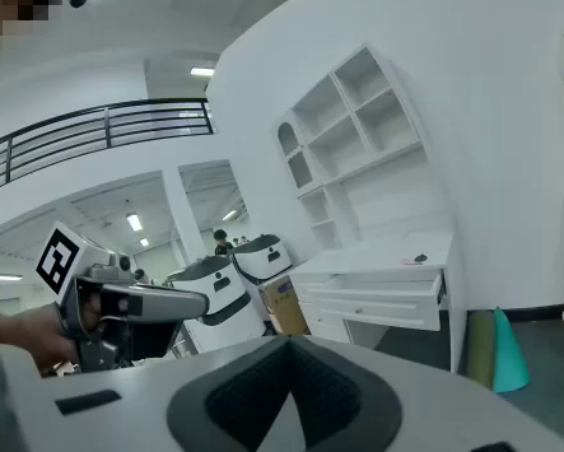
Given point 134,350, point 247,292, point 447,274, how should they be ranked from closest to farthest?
point 134,350 → point 447,274 → point 247,292

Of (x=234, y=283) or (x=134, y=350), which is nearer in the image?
(x=134, y=350)

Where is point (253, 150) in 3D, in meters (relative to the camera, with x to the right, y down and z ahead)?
(-0.345, -0.923, 2.282)

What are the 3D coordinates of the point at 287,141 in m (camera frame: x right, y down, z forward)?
(0.038, -0.682, 1.499)

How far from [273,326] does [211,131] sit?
10.137ft

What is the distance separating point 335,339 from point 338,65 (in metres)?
1.800

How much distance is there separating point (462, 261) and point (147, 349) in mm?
1517

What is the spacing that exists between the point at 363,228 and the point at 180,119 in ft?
10.416

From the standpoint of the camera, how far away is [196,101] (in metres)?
2.958

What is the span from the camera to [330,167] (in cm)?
145.2

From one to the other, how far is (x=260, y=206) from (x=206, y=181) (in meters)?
1.801

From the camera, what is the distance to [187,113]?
9.391ft

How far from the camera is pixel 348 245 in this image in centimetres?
137.0

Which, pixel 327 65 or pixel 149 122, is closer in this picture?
pixel 327 65

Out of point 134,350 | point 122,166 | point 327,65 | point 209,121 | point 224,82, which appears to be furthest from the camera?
point 209,121

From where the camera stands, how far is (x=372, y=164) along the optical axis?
1.138 m

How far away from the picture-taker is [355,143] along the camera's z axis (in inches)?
51.32

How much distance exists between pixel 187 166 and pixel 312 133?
1.900m

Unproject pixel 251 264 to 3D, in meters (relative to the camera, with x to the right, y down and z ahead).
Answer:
(-0.307, 0.380, 1.880)

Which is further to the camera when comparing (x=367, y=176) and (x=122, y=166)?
(x=122, y=166)

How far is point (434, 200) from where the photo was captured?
3.280 ft

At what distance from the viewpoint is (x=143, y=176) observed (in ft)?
7.230

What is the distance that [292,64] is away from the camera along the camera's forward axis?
58.24 inches
